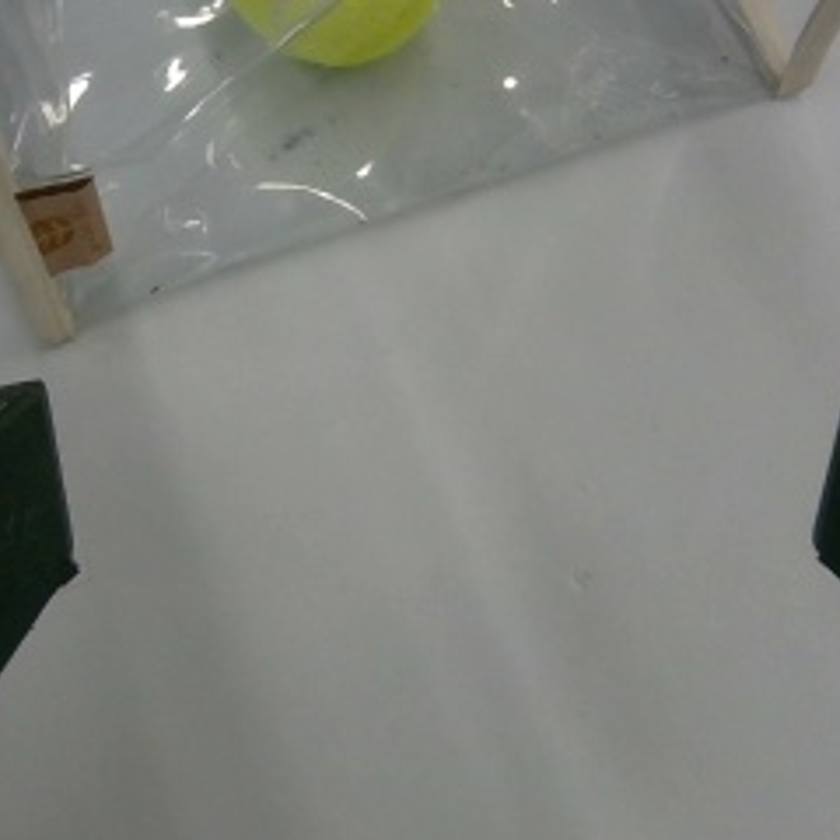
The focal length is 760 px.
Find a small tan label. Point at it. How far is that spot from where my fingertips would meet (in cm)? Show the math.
Where the fingertips would meet: pixel (446, 478), depth ≈ 11.2 cm
Small tan label: pixel (64, 222), depth ≈ 17.4 cm
Forward = object depth - fingertip depth = 17.4 - 11.2 = 6.2 cm
Right of the fingertips ≈ -8.3 cm
Down from the fingertips ≈ -5.4 cm
Total distance = sqrt(forward^2 + right^2 + down^2) = sqrt(6.2^2 + (-8.3)^2 + (-5.4)^2) = 11.7 cm
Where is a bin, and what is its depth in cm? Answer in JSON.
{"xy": [383, 159], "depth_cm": 23.2}
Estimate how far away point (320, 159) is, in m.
0.231
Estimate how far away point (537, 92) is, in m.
0.239
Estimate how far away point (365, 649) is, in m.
0.202
